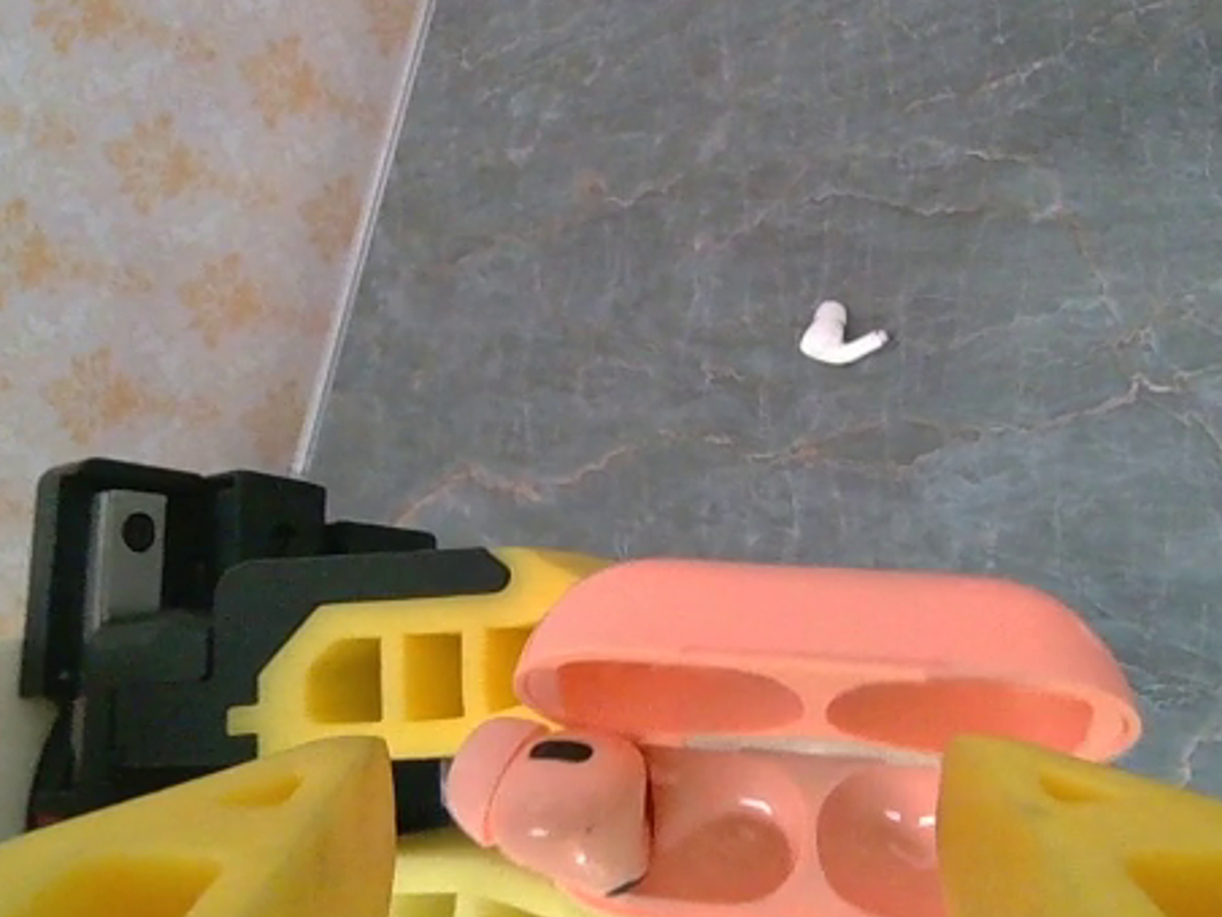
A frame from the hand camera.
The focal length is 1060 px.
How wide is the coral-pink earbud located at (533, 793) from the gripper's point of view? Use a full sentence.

A grasp on the coral-pink earbud located at (533, 793) requires a jaw opening of about 0.014 meters.

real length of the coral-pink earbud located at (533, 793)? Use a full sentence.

Along its longest axis, the coral-pink earbud located at (533, 793) measures 0.020 meters.

